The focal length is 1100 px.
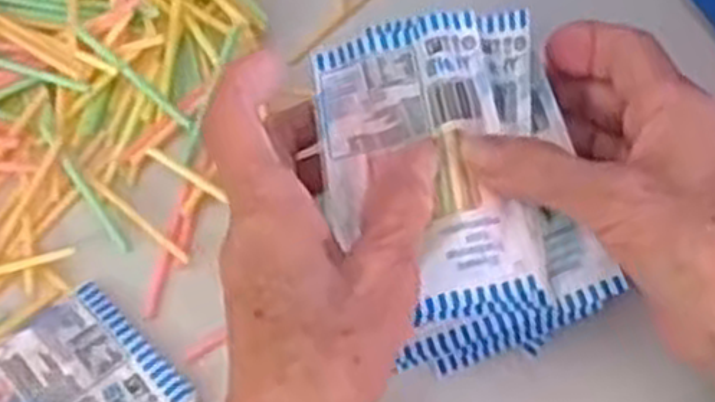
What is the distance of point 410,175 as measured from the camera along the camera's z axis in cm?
36.3

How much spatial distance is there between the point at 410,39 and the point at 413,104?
0.99 inches

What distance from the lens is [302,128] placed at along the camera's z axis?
0.41 metres

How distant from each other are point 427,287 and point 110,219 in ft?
0.46

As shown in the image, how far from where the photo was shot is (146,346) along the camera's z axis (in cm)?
41.0

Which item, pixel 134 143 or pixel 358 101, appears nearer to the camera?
pixel 358 101

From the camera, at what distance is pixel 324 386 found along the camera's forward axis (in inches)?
12.12

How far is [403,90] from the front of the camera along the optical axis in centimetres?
38.8

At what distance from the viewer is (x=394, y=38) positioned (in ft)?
1.30

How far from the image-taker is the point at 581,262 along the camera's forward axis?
1.210 ft

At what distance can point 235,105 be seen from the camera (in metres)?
0.37

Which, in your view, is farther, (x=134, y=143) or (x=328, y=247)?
(x=134, y=143)

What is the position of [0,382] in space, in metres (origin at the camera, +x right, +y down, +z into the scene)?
(-0.125, 0.064, 0.404)

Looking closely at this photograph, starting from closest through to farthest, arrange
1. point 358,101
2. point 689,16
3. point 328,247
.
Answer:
1. point 328,247
2. point 358,101
3. point 689,16

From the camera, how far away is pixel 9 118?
45.9 cm

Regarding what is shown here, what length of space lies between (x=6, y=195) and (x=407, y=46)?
0.566 ft

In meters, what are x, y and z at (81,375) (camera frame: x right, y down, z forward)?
(-0.098, 0.062, 0.404)

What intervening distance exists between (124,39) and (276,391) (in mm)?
205

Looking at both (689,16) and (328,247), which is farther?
(689,16)

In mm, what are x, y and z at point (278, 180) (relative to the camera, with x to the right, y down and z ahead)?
(-24, -6, 348)

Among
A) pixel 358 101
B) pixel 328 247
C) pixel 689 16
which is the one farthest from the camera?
pixel 689 16

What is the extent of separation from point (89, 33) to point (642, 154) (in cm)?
23.4

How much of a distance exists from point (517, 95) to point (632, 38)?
0.147 ft
